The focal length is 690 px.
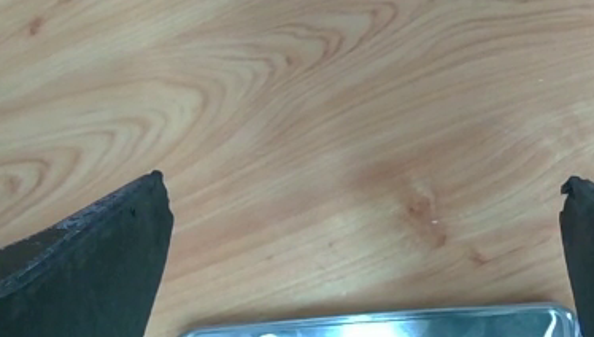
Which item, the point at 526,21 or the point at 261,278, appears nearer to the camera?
the point at 526,21

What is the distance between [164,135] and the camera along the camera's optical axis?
13.47 inches

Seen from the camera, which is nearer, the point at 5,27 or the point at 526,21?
the point at 526,21

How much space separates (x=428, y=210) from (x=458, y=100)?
0.054 m

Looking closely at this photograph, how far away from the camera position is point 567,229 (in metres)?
0.142

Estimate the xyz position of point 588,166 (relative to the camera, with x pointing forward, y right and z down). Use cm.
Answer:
(31.5, 13.9, -0.1)

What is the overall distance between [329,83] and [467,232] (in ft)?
0.320

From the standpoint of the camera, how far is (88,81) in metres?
0.344

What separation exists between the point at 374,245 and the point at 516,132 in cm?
8.7

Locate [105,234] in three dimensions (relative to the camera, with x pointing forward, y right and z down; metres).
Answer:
(0.117, -0.031, 0.010)

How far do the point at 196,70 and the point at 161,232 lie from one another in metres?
0.198

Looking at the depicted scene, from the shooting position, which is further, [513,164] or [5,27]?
[5,27]

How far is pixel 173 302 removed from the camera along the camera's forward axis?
1.146ft

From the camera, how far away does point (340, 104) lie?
329 mm

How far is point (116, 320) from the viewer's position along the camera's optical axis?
0.123m

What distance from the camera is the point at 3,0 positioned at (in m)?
0.346

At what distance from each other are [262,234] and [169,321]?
63 millimetres

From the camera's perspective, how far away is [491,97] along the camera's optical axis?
0.319m

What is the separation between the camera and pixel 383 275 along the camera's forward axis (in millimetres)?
334

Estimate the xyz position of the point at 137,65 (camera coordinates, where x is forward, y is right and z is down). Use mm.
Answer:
(340, -76, -50)

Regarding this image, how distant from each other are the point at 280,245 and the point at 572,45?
170 millimetres
